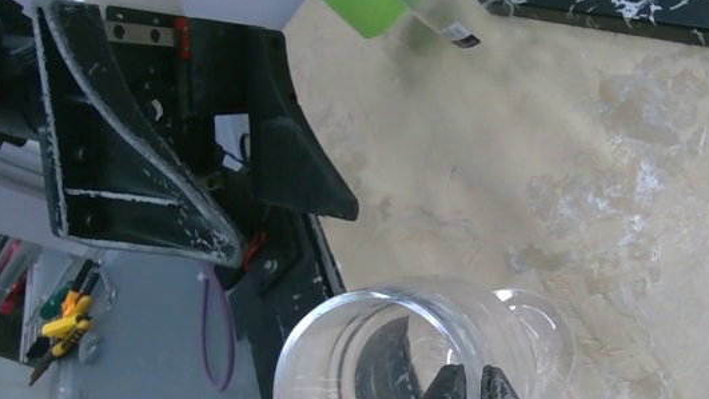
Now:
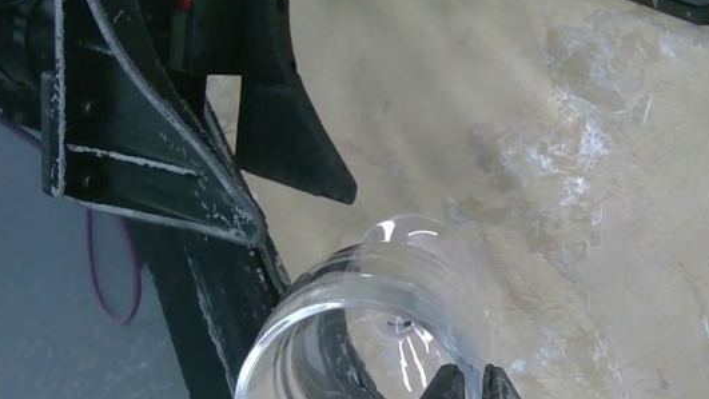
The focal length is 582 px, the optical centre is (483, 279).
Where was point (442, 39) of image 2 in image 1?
[504, 105]
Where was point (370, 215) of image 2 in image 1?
[438, 272]
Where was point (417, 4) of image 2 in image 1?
[481, 78]
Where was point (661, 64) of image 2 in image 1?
out of view
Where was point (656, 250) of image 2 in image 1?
out of view
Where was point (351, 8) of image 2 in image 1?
[426, 91]
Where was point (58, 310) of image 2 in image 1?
[174, 381]
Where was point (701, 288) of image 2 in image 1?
out of view
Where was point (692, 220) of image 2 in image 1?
out of view
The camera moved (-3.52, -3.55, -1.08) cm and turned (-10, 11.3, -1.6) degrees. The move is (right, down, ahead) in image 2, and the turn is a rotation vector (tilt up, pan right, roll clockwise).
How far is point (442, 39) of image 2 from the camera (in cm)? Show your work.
Match in image 1: (504, 105)
Lens distortion: small
Without the rotation = (504, 105) rotated by (10, -11.3, 1.6) degrees = (392, -17)
Disparity in y = -17 − 39 = -56 px
Pixels from centre = -17 − 279 = -296 px
Depth = (focal length × move down − pixels from centre × move ahead) / disparity = (582 × (-3.55) − (-296) × (-1.08)) / (-56) = (-2066.1 − 319.68) / (-56) = -2385.78 / (-56) = 42.6 cm
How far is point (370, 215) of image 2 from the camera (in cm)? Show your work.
Match in image 1: (438, 272)
Lens distortion: small
Without the rotation = (438, 272) rotated by (10, -11.3, 1.6) degrees = (319, 164)
Disparity in x = 319 − 370 = -51 px
Pixels from centre = 319 − 483 = -164 px
Depth = (focal length × move right − pixels from centre × move ahead) / disparity = (582 × (-3.52) − (-164) × (-1.08)) / (-51) = (-2048.64 − 177.12) / (-51) = -2225.76 / (-51) = 43.6 cm
